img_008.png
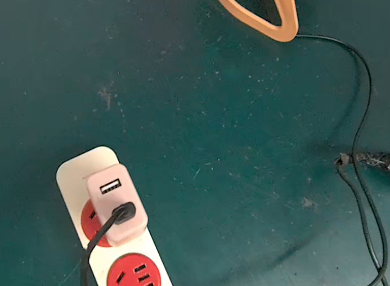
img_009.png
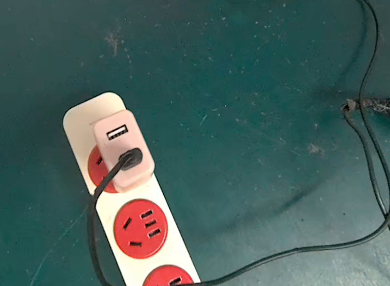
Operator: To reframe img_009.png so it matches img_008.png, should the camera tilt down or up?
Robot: up
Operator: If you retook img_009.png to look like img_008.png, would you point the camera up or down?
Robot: up
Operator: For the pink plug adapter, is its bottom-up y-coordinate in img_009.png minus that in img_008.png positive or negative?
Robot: positive
